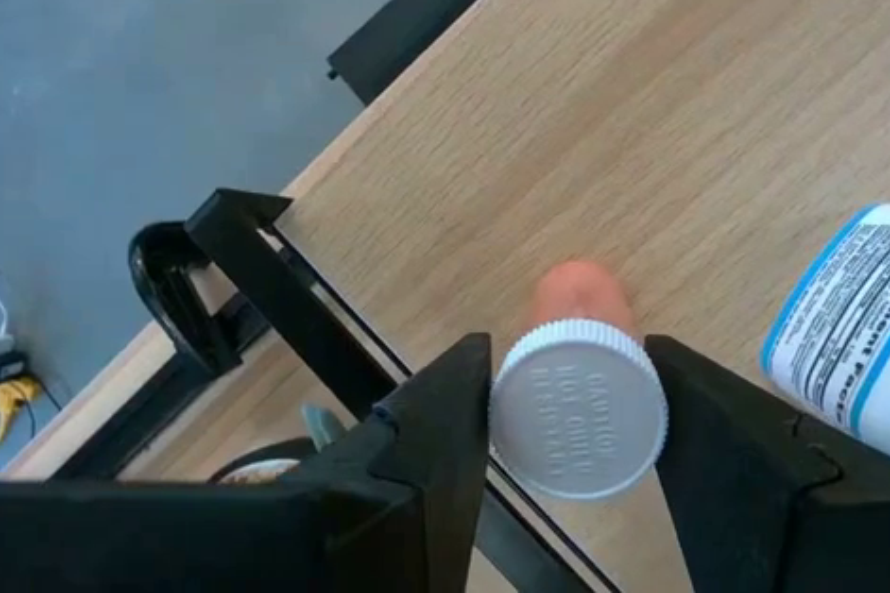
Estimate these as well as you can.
<question>Is the white cap's width bigger than 40 millimetres? (yes/no)</question>
<answer>No</answer>
<question>how far is the blue label at x=860, y=312 from the white cap at x=579, y=408 in real life
Answer in mm. Just the number.</question>
<answer>47</answer>
